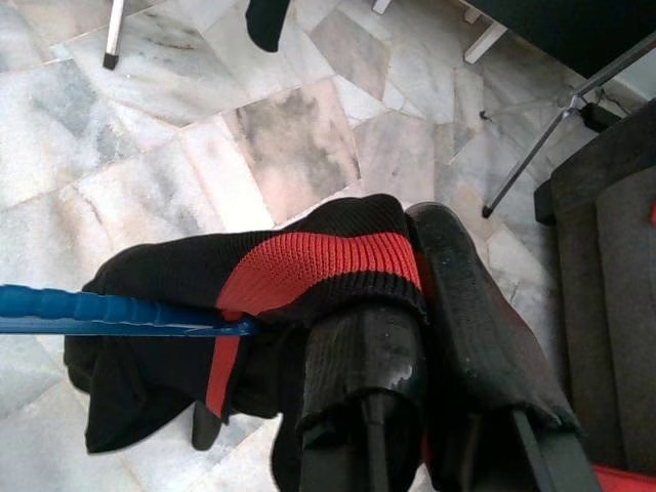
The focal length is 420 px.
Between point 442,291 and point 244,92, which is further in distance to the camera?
point 244,92

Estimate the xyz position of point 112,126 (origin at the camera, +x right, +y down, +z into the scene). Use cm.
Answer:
(-45.6, -24.3, 87.4)

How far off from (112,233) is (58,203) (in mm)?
109

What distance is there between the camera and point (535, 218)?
1.350m

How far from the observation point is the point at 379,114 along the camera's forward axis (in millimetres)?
1214

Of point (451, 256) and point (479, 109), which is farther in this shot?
point (479, 109)

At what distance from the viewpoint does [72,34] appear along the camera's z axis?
2.986 feet

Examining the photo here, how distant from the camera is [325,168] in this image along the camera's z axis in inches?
41.77

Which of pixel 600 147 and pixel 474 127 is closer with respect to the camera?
pixel 600 147

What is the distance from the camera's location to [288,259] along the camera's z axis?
7.0 centimetres

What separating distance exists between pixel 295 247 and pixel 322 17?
1368 millimetres

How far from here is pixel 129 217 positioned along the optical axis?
826mm

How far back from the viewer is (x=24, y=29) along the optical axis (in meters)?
0.872

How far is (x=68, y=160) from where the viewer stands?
0.816 metres

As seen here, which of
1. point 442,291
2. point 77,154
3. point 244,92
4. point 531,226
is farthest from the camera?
point 531,226

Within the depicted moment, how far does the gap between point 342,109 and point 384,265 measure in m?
1.159

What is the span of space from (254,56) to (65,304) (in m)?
1.122

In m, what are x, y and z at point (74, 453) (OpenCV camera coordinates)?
(-0.412, 0.344, 0.672)

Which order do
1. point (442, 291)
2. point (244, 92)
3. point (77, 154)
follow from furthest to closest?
point (244, 92)
point (77, 154)
point (442, 291)

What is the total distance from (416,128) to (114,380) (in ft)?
3.794

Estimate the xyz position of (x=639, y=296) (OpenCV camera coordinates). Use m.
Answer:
(0.679, 0.121, 0.903)

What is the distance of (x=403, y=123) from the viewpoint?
4.075 feet

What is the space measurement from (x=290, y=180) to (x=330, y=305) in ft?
3.161
